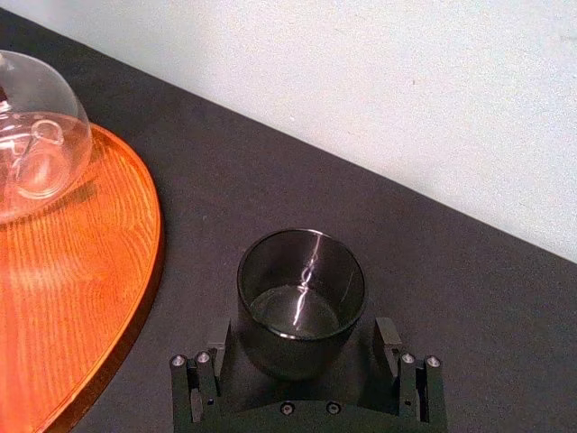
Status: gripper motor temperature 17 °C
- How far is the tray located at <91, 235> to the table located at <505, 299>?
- 29.5 cm
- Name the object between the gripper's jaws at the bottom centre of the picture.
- A dark, see-through cup
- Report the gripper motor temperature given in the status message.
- The gripper motor temperature is 17 °C.
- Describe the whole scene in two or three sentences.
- A dark, see-through cup stands on a black surface between the jaws of a black gripper. On the left, a clear glass vessel rests on a round, orange-brown wooden piece. A plain pale wall runs along the top right.
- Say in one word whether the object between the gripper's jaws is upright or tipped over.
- Upright
